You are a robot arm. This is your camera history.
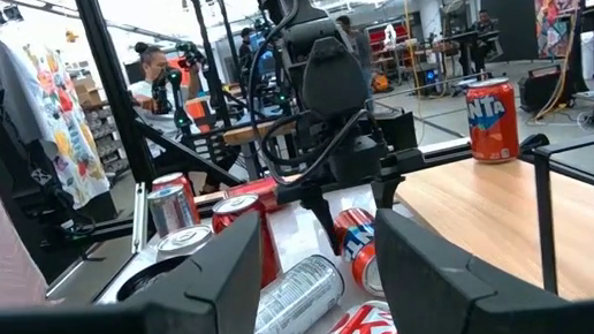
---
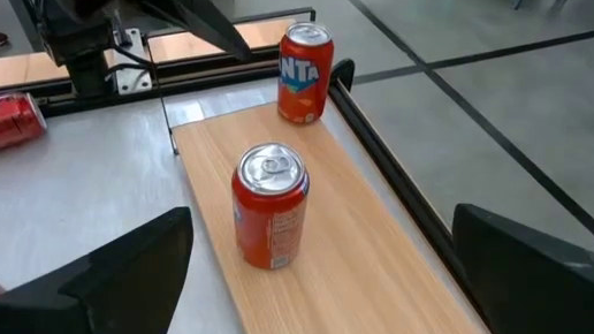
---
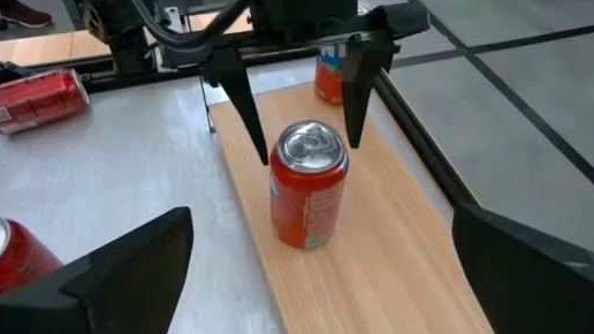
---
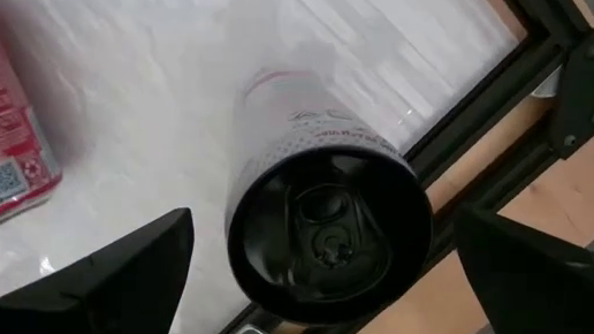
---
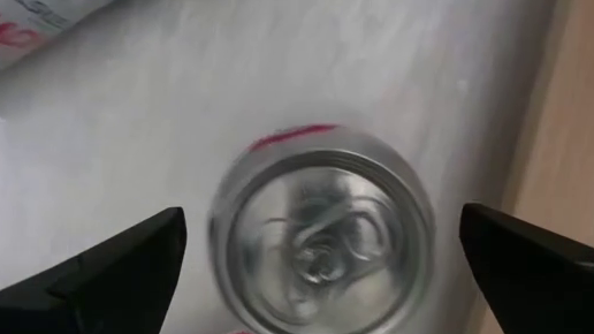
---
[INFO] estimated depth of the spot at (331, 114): 21 cm
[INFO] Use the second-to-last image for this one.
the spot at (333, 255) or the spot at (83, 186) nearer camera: the spot at (333, 255)
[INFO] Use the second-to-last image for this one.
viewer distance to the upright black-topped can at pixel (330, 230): 10 cm
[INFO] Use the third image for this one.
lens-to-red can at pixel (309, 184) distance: 29 cm
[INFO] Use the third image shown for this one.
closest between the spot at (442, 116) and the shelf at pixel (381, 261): the shelf at pixel (381, 261)
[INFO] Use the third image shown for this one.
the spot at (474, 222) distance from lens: 10 cm
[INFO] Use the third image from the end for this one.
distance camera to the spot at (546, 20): 234 cm
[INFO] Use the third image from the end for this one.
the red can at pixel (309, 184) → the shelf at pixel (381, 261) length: 14 cm
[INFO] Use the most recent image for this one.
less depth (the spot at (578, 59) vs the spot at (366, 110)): the spot at (578, 59)
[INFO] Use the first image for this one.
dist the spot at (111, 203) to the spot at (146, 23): 229 cm
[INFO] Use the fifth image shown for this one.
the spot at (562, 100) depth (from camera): 16 cm
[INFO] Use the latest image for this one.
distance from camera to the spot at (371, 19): 20 cm
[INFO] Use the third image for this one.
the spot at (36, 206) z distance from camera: 44 cm
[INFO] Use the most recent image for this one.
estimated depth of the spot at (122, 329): 7 cm
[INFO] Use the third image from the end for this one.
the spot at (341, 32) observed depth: 26 cm
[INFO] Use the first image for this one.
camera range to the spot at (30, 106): 255 cm
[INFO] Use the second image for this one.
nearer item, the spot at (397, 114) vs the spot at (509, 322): the spot at (509, 322)
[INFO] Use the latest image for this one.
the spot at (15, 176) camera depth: 21 cm
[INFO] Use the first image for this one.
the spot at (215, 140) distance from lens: 229 cm
